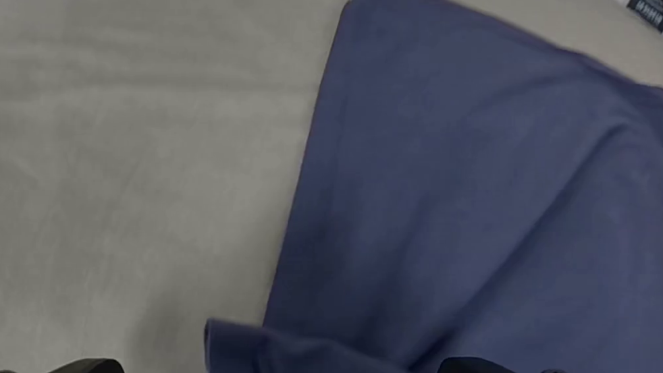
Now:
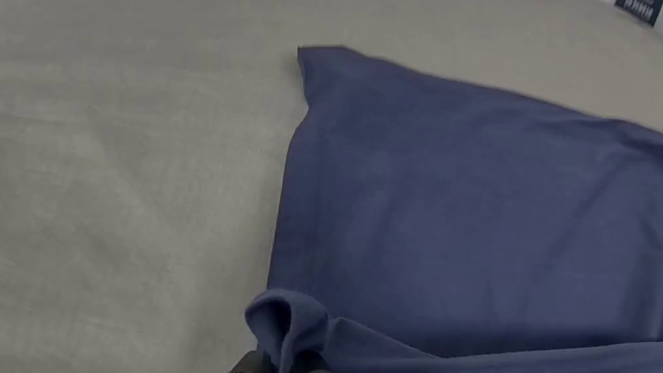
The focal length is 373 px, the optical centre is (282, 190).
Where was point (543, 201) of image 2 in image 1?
[505, 68]
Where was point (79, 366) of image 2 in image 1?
[208, 79]
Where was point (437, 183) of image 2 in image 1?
[432, 40]
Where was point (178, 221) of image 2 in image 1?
[273, 28]
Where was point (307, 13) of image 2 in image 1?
out of view
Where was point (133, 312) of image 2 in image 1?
[246, 59]
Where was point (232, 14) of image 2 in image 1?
out of view
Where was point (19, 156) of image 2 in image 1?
out of view
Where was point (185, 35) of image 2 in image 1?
out of view
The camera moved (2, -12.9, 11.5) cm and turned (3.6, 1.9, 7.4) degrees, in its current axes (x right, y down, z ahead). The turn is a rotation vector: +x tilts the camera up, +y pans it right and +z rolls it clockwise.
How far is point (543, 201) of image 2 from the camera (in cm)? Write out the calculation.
In image 1: (505, 68)
Lens distortion: too large to triangulate
Estimated depth ~ 20.0 cm
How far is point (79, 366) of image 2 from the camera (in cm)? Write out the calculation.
In image 1: (208, 79)
Lens distortion: too large to triangulate
Estimated depth ~ 13.5 cm
